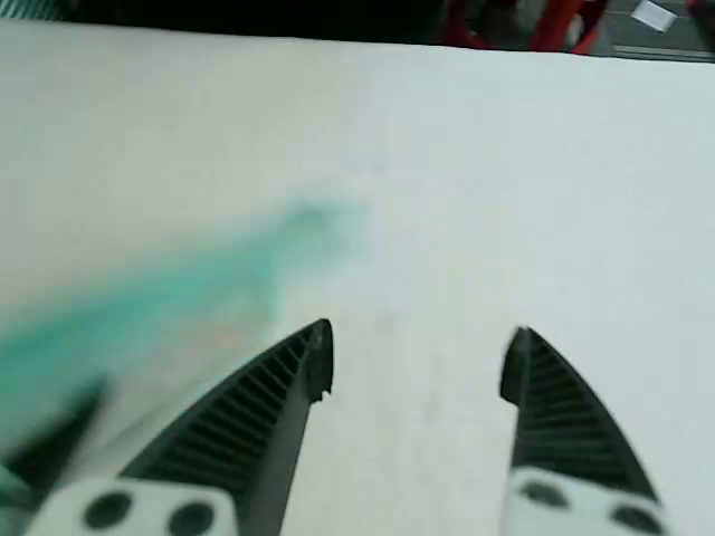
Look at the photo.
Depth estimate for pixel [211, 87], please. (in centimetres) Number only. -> 37.8
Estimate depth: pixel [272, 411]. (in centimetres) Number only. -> 10.1
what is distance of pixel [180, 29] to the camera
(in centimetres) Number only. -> 43.4
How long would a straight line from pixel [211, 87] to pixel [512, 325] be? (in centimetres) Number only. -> 27.7
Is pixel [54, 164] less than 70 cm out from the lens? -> Yes.
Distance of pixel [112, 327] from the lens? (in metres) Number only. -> 0.316
